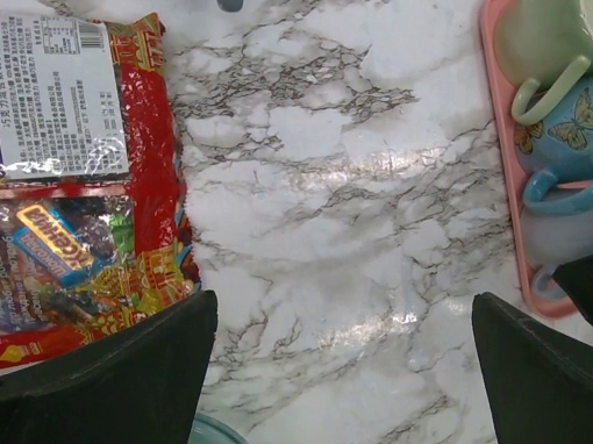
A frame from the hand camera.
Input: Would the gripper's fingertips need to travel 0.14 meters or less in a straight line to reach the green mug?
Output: No.
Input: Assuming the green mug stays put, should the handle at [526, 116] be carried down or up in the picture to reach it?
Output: Up.
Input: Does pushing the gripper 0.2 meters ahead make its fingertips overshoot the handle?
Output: No.
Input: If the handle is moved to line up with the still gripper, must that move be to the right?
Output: No.
